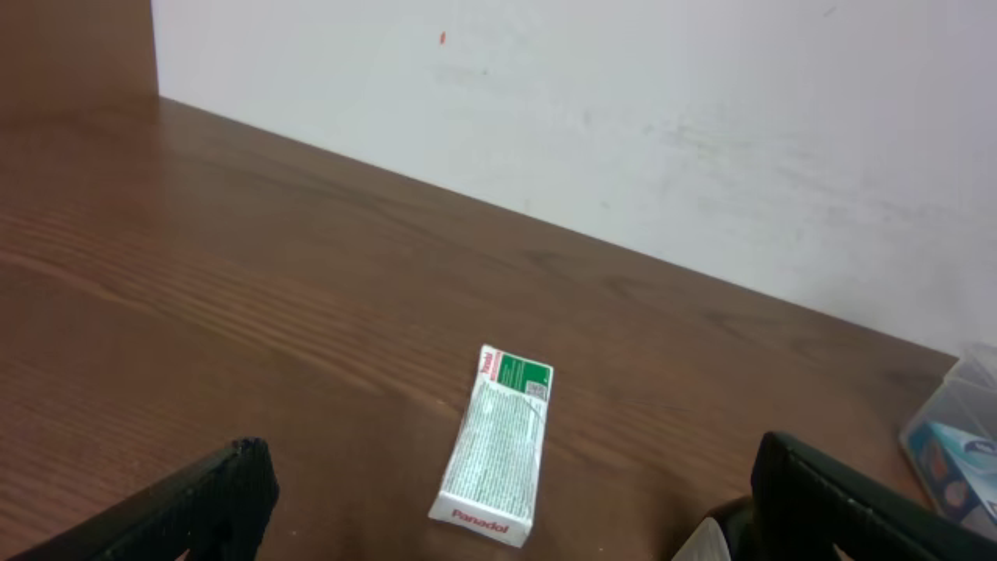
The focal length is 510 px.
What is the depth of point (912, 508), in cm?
6.4
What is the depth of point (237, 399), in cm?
29.3
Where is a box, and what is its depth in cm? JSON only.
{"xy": [486, 499], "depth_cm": 25.0}
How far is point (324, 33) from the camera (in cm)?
57.0
